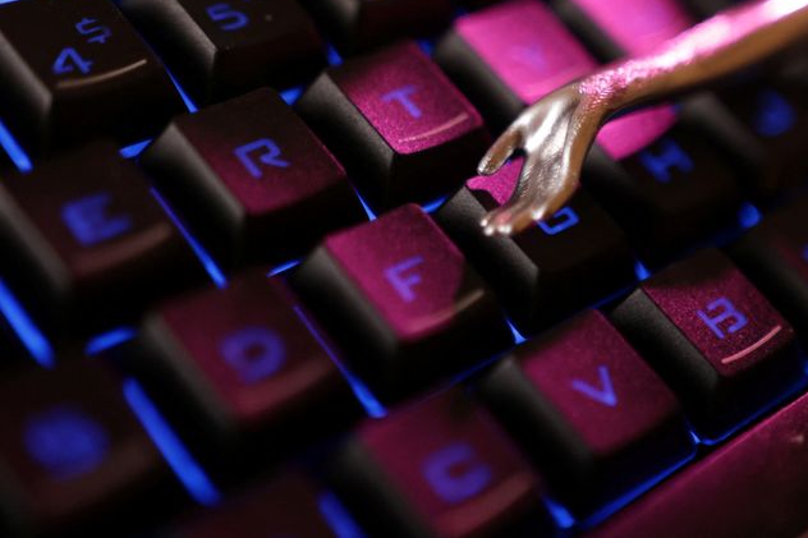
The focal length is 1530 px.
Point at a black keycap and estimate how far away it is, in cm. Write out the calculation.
Position in the image: (243, 371)
Edges: (151, 309), (338, 430)
Size in pixels = √((338 - 151)² + (430 - 309)²) = 223 px
Actual size ≈ 1.9 cm
Distance = focal length · actual size / size in pixels = 1530 · 1.9 / 223 = 13.0 cm
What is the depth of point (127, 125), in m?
0.144
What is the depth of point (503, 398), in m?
0.141
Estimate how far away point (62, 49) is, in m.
0.141
